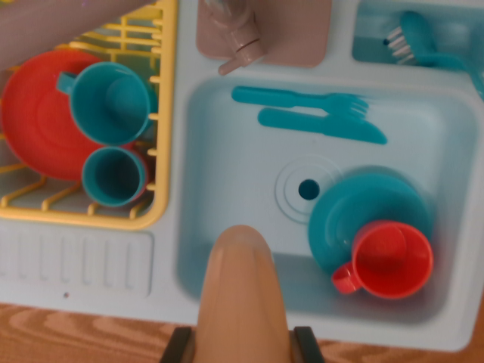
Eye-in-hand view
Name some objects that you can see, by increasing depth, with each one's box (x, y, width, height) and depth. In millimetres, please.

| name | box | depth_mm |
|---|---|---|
| brown toy faucet | [204, 0, 61, 76] | 251 |
| teal brush | [384, 11, 100, 90] | 315 |
| yellow dish rack | [0, 0, 178, 230] | 348 |
| red plate | [2, 50, 100, 130] | 353 |
| teal cup | [82, 147, 66, 60] | 356 |
| teal fork | [232, 86, 137, 34] | 366 |
| teal cup | [57, 62, 100, 83] | 367 |
| teal knife | [258, 108, 129, 36] | 377 |
| teal plate | [309, 173, 124, 101] | 382 |
| red cup | [332, 221, 101, 78] | 390 |
| toy sink | [0, 0, 484, 350] | 391 |

